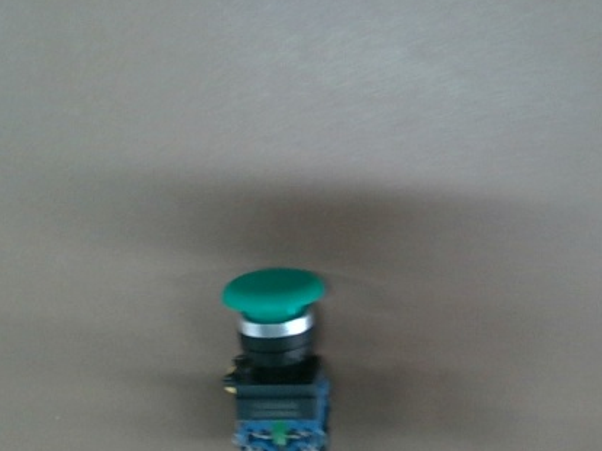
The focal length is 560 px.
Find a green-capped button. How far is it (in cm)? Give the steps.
Location: (275, 294)
Opposite edges: (223, 295), (322, 295)
Apparent span = 322 − 223 = 99 px
Physical span ≈ 3.8 cm
Distance from the camera = focal length × physical span ÷ apparent span = 560 × 3.8 ÷ 99 = 21.5 cm
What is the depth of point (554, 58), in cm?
21.2
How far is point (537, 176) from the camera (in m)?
0.22
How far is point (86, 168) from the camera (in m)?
0.23
